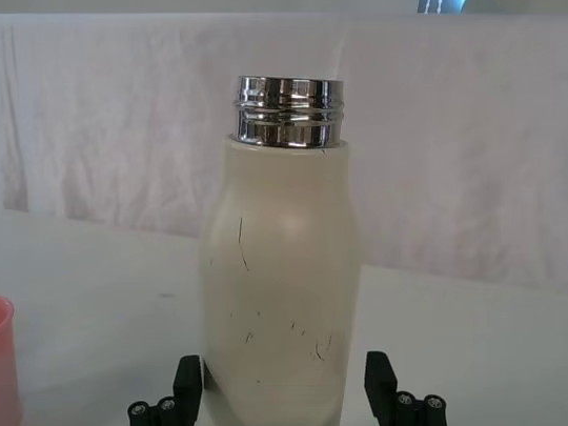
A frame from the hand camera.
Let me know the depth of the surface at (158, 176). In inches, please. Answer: approx. 25.9 in
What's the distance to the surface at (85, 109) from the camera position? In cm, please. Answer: approx. 65.9 cm
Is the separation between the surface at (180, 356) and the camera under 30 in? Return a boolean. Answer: true
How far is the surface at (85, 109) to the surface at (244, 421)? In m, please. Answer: approx. 0.636 m
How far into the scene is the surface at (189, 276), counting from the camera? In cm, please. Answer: approx. 49.0 cm
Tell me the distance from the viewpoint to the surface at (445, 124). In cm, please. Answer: approx. 53.8 cm
